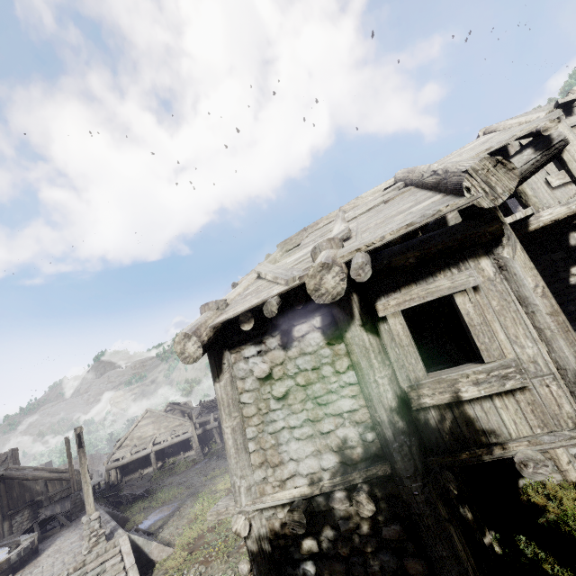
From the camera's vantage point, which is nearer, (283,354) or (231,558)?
(283,354)

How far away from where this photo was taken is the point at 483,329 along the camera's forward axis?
3.72m

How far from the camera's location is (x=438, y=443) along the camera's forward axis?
3.79 m

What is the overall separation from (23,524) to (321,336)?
33.5 meters

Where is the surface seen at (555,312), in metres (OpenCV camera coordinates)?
(3.19, 0.29, 3.43)

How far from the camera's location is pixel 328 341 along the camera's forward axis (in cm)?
450

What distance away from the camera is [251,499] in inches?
179

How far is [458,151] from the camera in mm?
7805

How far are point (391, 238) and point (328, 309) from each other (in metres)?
1.47

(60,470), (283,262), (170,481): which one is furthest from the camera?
(60,470)

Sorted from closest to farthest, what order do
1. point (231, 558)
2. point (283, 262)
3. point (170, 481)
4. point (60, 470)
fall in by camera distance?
point (283, 262) → point (231, 558) → point (170, 481) → point (60, 470)

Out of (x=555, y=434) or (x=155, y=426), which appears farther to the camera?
(x=155, y=426)

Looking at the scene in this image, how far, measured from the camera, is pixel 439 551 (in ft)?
11.2

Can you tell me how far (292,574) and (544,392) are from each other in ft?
13.9

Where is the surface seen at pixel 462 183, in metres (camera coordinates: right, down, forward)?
(2.06, -1.24, 3.41)

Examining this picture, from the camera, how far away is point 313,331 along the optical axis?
4.63 m

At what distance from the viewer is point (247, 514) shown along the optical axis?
4457 millimetres

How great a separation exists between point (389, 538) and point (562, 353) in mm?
3128

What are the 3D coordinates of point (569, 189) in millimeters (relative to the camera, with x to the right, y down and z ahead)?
(7111, -2492, 7281)

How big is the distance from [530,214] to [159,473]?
3437 cm

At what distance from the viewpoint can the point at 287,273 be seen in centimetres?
486

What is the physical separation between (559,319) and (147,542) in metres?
16.2

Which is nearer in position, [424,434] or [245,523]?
[424,434]
